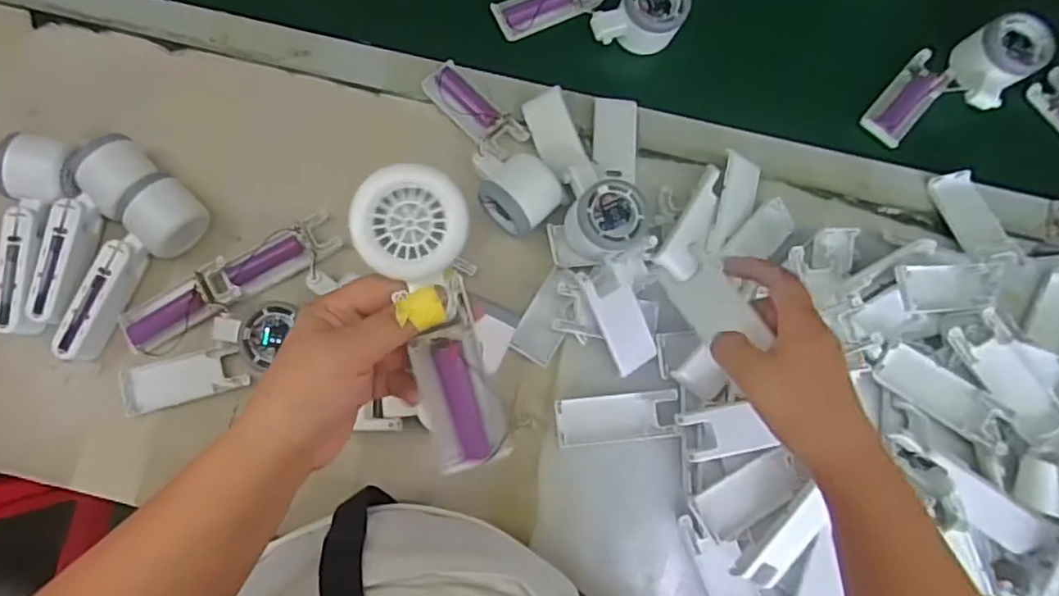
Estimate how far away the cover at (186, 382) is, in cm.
55.8
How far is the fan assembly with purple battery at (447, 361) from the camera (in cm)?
34.4
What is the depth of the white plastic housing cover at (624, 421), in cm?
55.2
